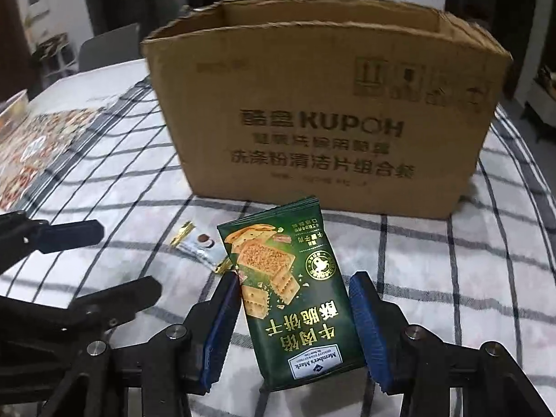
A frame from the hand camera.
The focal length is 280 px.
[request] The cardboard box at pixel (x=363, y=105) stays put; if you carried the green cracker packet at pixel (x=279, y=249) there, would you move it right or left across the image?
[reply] right
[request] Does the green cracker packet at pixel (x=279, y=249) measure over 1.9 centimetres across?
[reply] yep
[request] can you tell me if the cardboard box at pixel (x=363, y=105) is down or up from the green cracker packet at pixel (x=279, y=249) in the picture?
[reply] up
